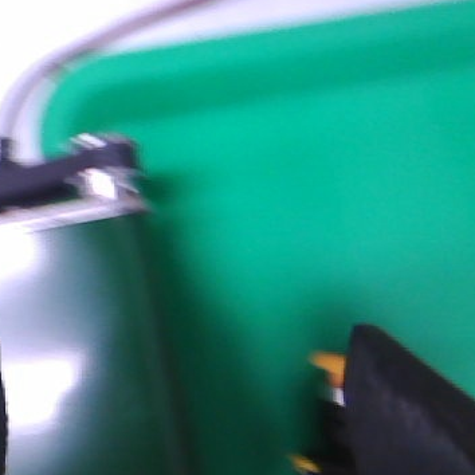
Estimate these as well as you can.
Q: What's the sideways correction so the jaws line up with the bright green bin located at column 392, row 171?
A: It's 9.8cm right.
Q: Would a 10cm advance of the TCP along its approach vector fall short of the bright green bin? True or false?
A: True
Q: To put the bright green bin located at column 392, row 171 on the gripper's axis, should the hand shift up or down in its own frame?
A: It's down.
